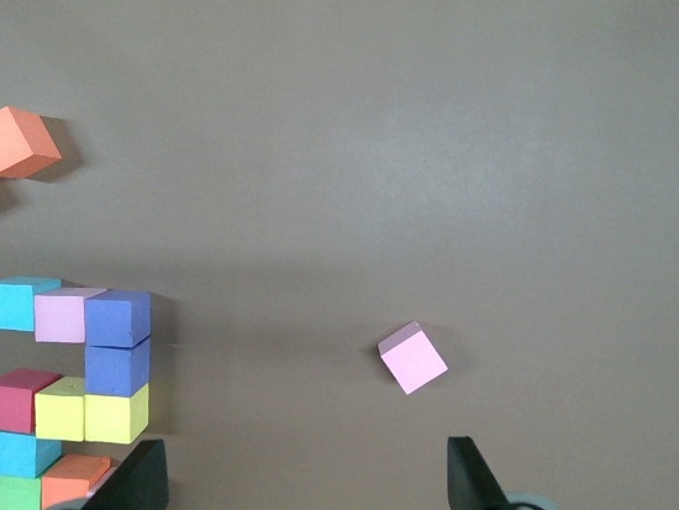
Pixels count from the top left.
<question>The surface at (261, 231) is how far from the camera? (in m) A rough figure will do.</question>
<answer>0.63</answer>
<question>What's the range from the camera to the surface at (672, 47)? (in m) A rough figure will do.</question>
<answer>0.59</answer>
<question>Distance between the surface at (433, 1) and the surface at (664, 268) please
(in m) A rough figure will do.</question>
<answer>0.45</answer>
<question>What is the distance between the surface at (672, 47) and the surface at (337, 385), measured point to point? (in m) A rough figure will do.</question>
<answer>0.60</answer>
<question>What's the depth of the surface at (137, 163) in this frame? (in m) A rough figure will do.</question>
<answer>0.62</answer>
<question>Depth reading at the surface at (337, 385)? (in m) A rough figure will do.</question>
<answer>0.64</answer>
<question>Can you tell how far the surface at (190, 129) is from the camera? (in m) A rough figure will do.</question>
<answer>0.62</answer>
